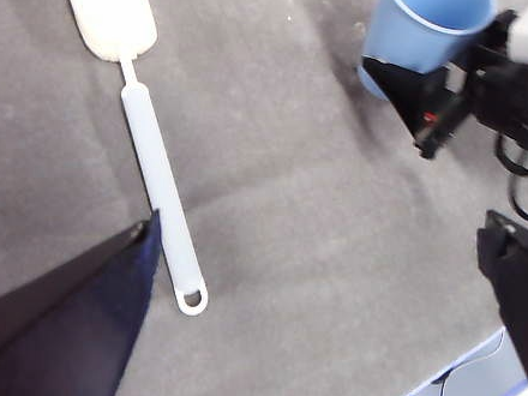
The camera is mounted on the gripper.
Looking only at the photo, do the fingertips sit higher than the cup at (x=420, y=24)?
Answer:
No.
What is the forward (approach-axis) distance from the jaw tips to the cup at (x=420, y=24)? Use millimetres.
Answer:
Still 255 mm.
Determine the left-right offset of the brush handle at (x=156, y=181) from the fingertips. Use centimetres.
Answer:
That's 11.2 cm left.
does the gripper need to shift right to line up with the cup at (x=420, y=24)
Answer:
yes
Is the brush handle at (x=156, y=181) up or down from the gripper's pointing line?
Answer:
It's down.
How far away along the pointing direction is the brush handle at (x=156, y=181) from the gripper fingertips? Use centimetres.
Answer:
21.5 cm.
